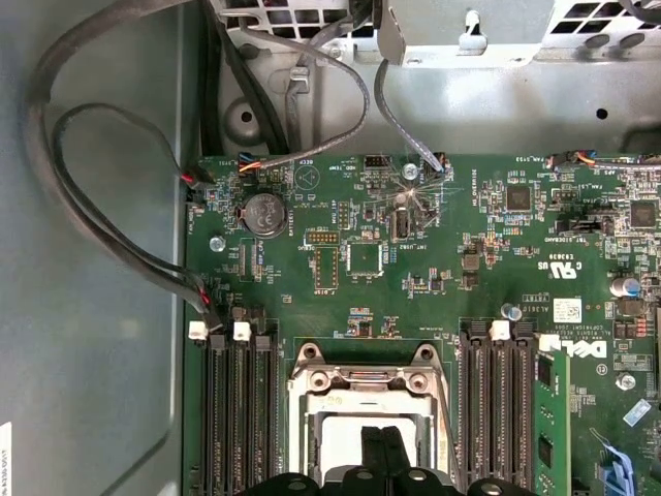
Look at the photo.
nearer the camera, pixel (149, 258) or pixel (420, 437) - Pixel (149, 258).
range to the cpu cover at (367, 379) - 7.4 inches.
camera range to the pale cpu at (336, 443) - 7.3 inches.
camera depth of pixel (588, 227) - 7.3 inches.
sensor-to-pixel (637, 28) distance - 7.8 inches.
